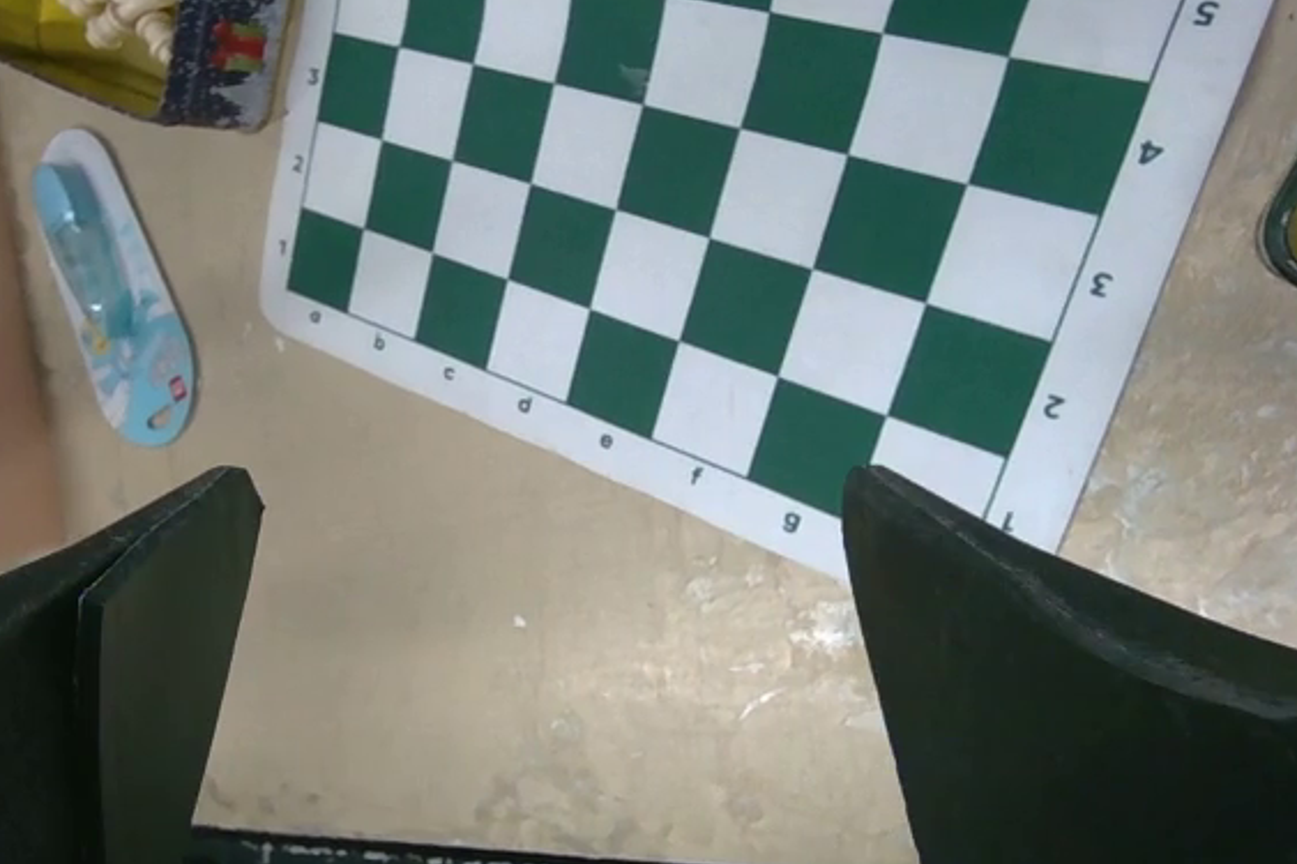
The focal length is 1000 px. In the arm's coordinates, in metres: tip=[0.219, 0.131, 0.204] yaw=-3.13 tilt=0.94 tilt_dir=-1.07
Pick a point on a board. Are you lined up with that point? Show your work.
Board: pixel (765, 81)
Spot straight below the gripper: (891, 378)
Offset right in the picture ≈ -0.042 m
Offset up in the picture ≈ 0.094 m
Picture right, in the arm's axes = (cos(yaw), sin(yaw)) = (cos(-3.13), sin(-3.13)) = (-1.000, -0.012)
Picture up, in the arm's axes = (-sin(yaw), cos(yaw)) = (0.012, -1.000)
Move = offset right * picture right + offset up * picture up = -0.042 * (-1.000, -0.012) + 0.094 * (0.012, -1.000) = (0.043, -0.093) m
Target = tip + move = (0.219, 0.131) + (0.043, -0.093) = (0.262, 0.038) m
Distance to move = sqrt(0.043^2 + (-0.093)^2) = 0.102 m
Lined up (within 0.02 m)? 0.102 >= 0.02, so no
